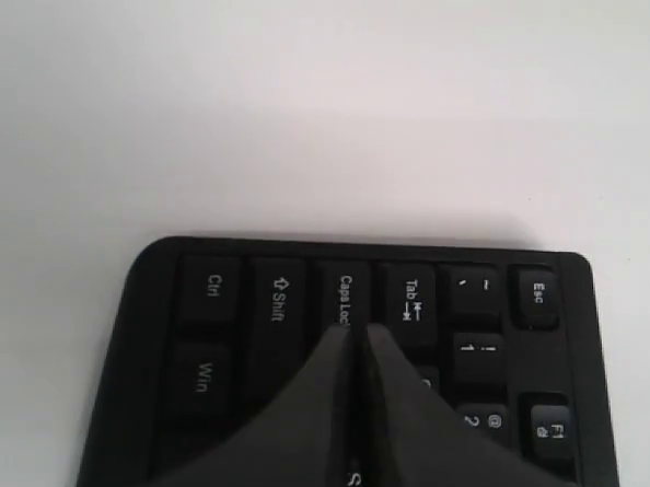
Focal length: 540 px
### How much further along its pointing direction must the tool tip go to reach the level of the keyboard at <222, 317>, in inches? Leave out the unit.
1.3

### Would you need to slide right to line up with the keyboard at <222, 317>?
No

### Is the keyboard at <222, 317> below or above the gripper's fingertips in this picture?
Above

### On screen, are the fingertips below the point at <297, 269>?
Yes

